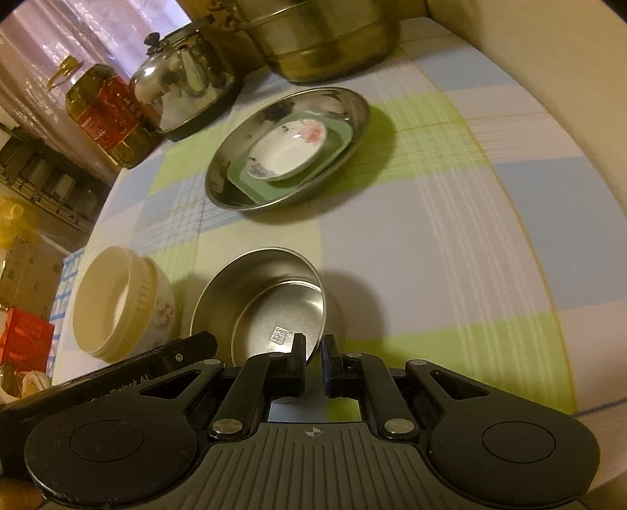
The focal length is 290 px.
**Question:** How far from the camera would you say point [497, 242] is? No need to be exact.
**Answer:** about 20 cm

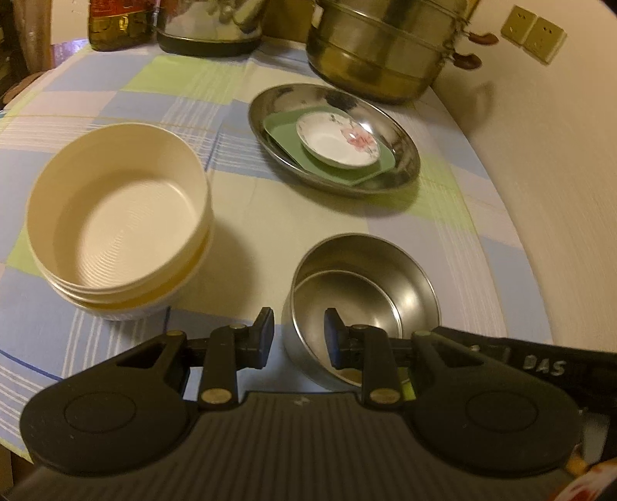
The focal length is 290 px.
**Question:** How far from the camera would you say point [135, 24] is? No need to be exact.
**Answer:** about 36 cm

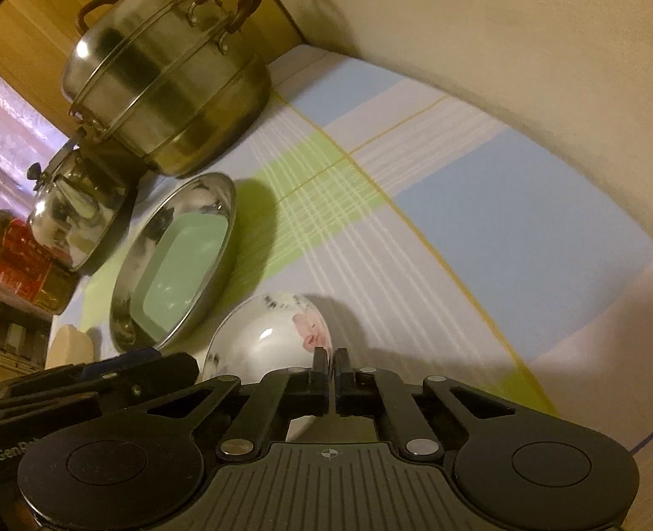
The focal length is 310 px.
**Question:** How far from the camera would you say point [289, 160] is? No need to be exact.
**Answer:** about 32 cm

